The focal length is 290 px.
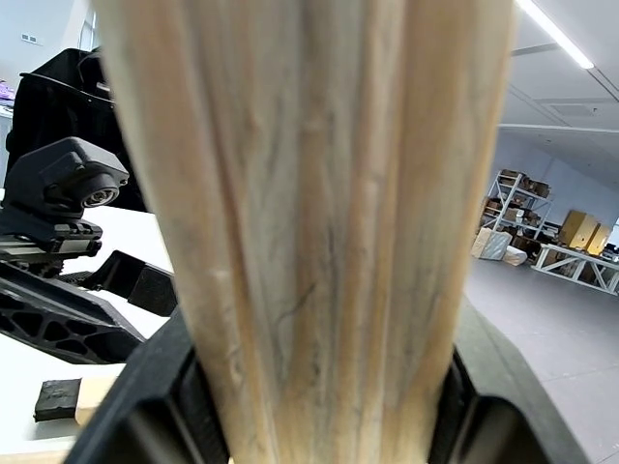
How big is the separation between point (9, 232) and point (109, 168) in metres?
0.056

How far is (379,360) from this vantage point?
0.191 feet

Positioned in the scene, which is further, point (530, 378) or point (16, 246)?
point (16, 246)

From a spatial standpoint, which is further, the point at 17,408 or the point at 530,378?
the point at 17,408

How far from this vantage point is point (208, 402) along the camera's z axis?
0.061 meters

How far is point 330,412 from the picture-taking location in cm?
6.3

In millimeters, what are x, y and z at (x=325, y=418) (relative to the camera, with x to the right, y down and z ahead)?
(1, 37, 63)

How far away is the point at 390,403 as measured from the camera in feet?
0.200

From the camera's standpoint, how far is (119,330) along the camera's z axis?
0.442 ft

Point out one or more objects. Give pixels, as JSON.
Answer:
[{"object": "held leg", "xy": [309, 242]}]

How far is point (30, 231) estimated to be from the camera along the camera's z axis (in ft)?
0.479

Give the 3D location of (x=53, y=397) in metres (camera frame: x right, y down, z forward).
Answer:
(-0.205, 0.116, 0.224)

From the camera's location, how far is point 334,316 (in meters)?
0.056

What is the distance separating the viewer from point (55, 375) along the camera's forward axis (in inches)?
9.87

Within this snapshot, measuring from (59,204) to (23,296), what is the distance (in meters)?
0.053

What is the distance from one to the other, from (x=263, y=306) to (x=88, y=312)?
0.419 ft

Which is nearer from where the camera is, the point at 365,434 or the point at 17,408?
the point at 365,434
